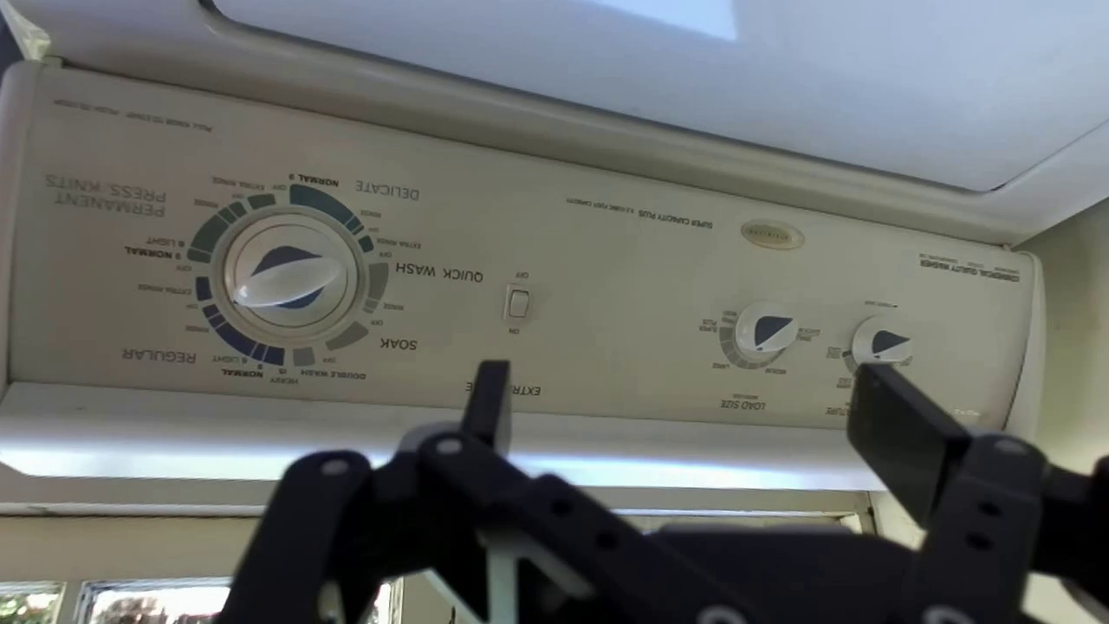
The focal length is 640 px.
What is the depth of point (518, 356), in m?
0.371
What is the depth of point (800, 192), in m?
0.436
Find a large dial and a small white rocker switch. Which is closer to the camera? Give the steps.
Large dial: at (290, 276), depth ≈ 29.9 cm
Small white rocker switch: at (519, 304), depth ≈ 36.5 cm
Depths: 29.9 < 36.5
Answer: large dial
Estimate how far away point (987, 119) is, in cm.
37.3
